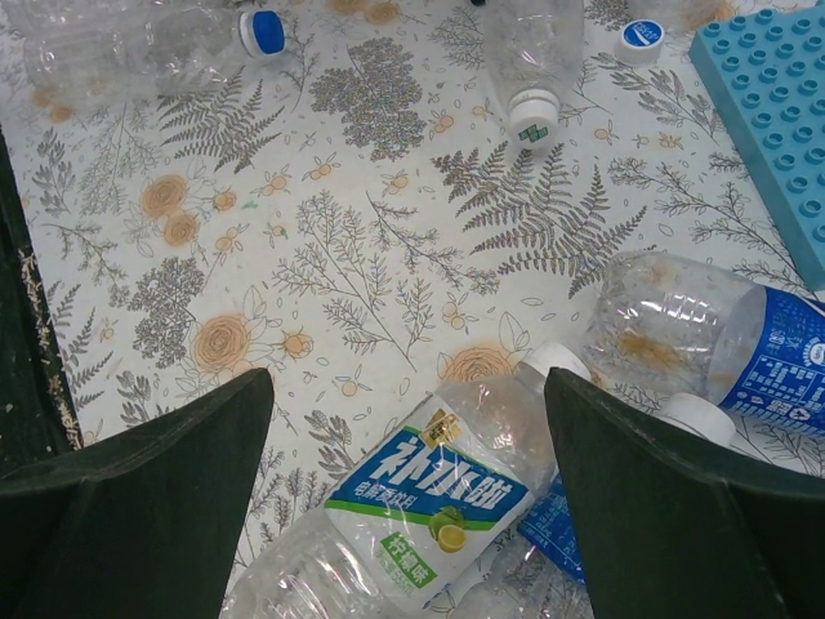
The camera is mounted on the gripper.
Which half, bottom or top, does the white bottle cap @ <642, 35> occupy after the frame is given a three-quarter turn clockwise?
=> Top
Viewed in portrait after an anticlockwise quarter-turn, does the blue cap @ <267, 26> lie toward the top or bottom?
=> Bottom
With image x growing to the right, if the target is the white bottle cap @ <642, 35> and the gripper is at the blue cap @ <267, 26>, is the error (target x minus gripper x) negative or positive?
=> Positive
